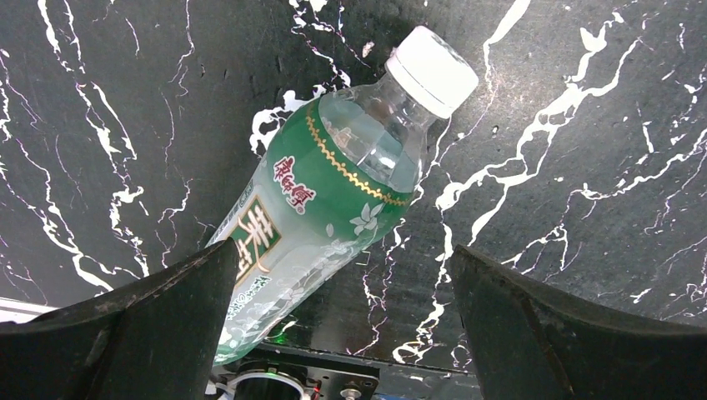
Input: please estimate depth for point 435,130
Measure in millimeters.
Output: 178
Input: please estimate depth for point 459,224
Measure in millimeters.
Output: 215
Input: please estimate depth for point 181,87
Measure in millimeters.
Output: 175
